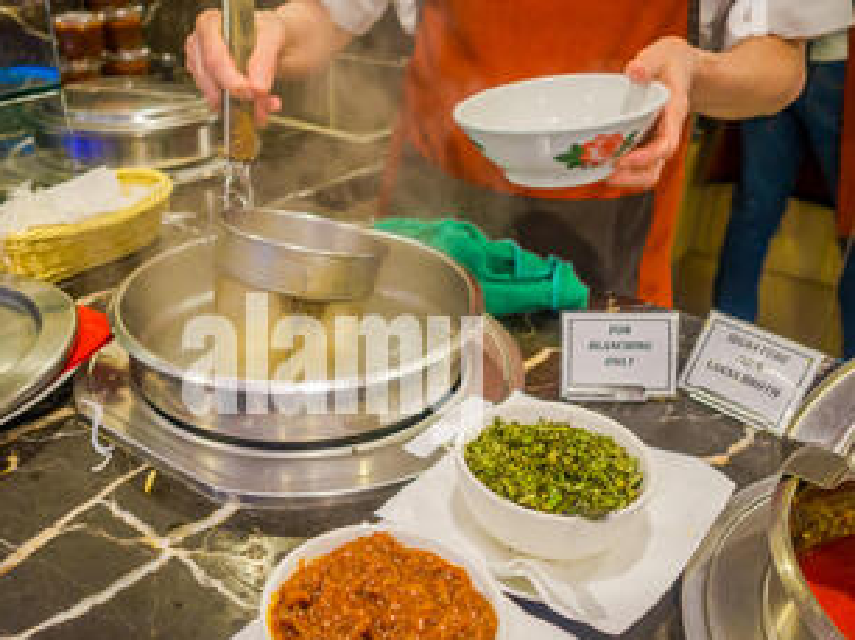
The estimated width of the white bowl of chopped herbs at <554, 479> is 13.0cm.
